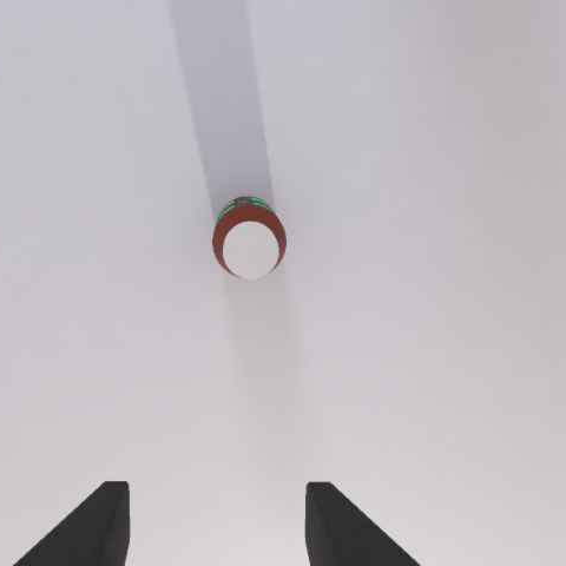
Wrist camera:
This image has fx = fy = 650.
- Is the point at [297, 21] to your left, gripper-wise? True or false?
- False
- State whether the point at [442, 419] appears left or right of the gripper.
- In this image, the point at [442, 419] sits on the gripper's right.
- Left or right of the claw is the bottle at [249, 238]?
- To bring the tool in line with the bottle at [249, 238], nudge it right.
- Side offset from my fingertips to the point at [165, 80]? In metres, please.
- Seen from the wrist camera, the point at [165, 80] is offset from the fingertips by 0.036 m to the left.
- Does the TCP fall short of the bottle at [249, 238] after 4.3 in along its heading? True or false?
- True
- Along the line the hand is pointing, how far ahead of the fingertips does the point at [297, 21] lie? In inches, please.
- Counting only the direction the gripper points, the point at [297, 21] is ahead of the jaw tips by 14.3 in.
